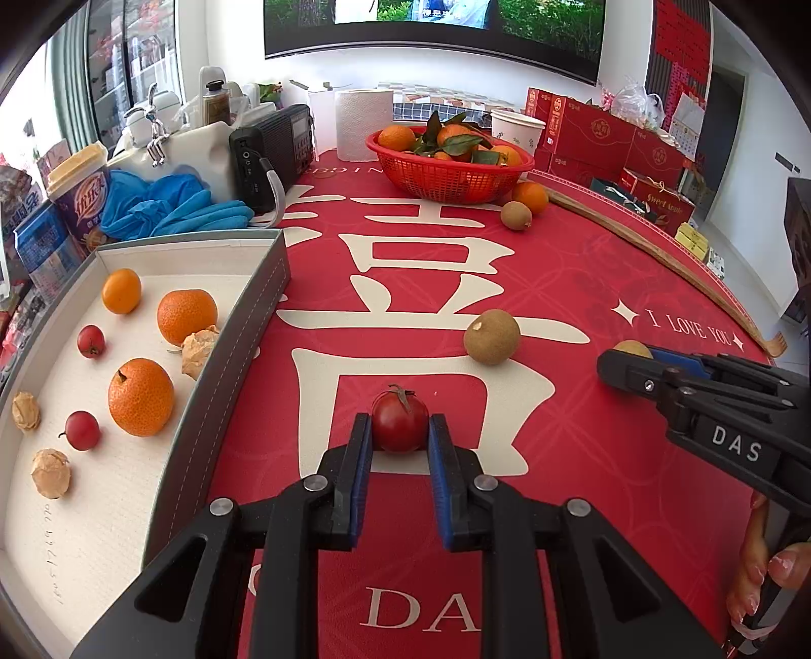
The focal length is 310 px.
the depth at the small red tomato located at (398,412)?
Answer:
11.4 cm
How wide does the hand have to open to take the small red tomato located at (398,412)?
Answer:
2.1 cm
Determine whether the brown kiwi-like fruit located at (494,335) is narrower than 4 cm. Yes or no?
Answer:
yes
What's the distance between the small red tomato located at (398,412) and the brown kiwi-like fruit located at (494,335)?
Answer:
5.9 cm
